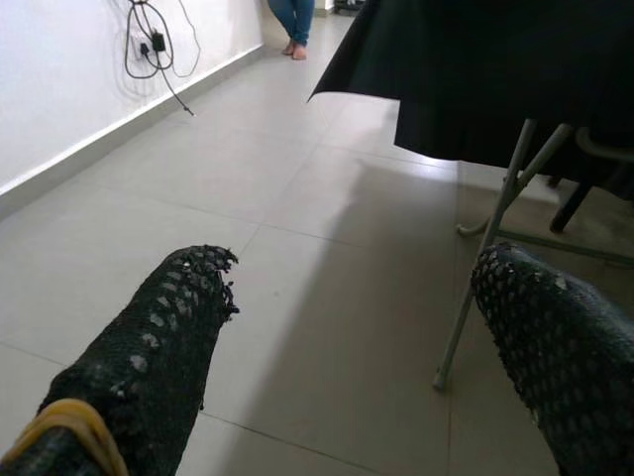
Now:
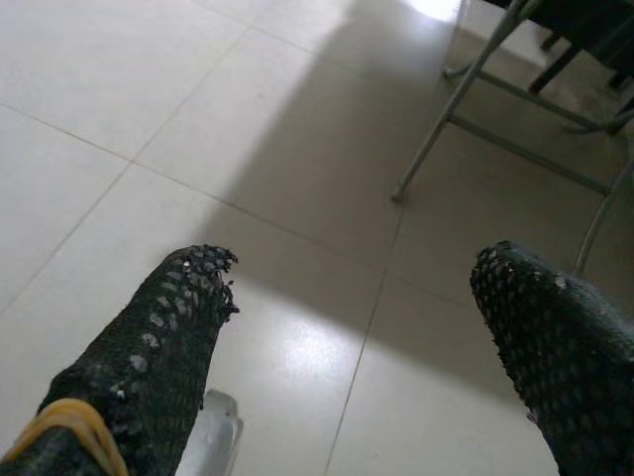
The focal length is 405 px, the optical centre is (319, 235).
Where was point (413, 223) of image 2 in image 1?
[469, 418]
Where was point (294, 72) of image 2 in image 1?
[307, 261]
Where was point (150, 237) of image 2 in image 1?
out of view
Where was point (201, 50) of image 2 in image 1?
hidden
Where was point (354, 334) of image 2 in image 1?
out of view
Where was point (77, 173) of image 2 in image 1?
hidden
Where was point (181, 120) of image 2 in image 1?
hidden
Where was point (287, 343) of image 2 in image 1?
out of view
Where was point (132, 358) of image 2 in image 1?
on the gripper
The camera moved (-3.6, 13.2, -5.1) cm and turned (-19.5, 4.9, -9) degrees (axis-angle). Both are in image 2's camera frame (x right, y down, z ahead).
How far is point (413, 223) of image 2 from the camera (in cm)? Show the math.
Match in image 1: (469, 418)
Lens distortion: small
Corrected for the turn = (469, 418) rotated by (19.5, -4.9, 9) degrees = (402, 283)
Disparity in y = 283 − 223 = 60 px
Pixels from centre = 283 − 235 = 48 px
Depth = (focal length × move down − pixels from centre × move ahead) / disparity = (405 × 13.2 − 48 × (-5.1)) / 60 = (5346 − (-244.8)) / 60 = 5590.8 / 60 = 93.2 cm
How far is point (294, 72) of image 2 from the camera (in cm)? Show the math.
Match in image 1: (307, 261)
Lens distortion: small
Corrected for the turn = (307, 261) rotated by (19.5, -4.9, 9) degrees = (278, 115)
Disparity in y = 115 − 72 = 43 px
Pixels from centre = 115 − 235 = -120 px
Depth = (focal length × move down − pixels from centre × move ahead) / disparity = (405 × 13.2 − (-120) × (-5.1)) / 43 = (5346 − 612) / 43 = 4734 / 43 = 110.1 cm
